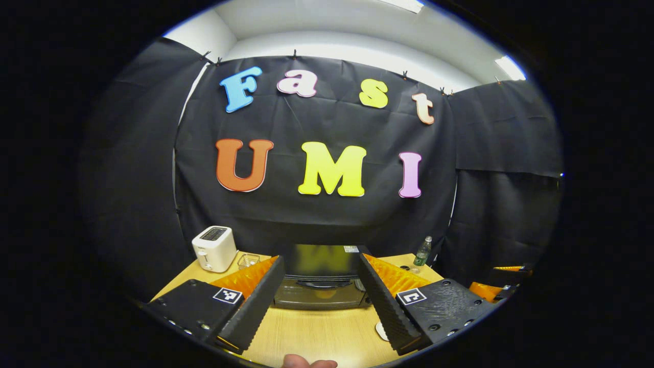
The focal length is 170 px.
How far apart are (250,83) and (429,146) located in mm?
1103

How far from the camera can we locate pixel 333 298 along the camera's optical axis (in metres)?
0.33

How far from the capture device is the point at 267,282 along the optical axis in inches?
3.60

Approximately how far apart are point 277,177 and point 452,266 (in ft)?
3.83

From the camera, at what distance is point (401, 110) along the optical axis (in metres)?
0.80

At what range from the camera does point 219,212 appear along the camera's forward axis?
664mm

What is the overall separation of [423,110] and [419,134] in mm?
221

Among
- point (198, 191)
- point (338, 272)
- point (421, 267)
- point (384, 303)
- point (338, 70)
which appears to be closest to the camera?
point (384, 303)

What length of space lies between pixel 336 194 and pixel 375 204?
20.9cm

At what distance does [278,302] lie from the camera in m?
0.32

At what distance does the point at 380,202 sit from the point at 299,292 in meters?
0.62

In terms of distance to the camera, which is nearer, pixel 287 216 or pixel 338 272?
pixel 338 272

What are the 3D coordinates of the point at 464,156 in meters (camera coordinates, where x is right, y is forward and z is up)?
(0.860, 0.728, 0.229)

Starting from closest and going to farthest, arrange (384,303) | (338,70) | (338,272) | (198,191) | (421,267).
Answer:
(384,303), (338,272), (421,267), (198,191), (338,70)

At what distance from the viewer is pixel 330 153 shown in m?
0.77

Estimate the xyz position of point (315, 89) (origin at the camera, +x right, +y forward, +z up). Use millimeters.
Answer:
(-59, 729, 609)

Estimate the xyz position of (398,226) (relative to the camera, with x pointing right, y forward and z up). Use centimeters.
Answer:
(39.5, 81.5, -23.5)

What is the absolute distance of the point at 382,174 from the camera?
802 millimetres

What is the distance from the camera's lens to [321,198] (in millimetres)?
763

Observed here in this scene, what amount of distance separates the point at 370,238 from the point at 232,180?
763 millimetres

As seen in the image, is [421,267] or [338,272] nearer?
[338,272]

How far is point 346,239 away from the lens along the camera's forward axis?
778 mm

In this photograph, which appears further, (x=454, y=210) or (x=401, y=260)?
(x=454, y=210)
